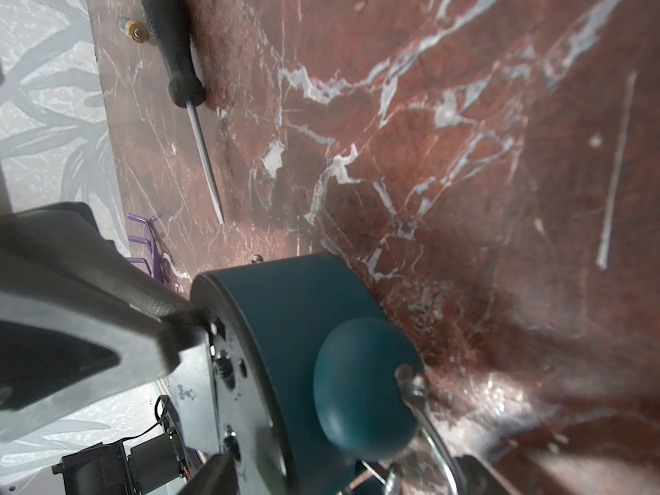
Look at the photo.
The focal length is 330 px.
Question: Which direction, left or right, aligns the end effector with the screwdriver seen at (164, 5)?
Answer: left

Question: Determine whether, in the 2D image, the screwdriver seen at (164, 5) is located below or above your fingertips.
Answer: above

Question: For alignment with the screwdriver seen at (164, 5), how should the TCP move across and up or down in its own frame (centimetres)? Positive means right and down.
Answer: -10.7, -13.8

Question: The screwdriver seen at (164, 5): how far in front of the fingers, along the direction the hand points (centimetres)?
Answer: 17.9

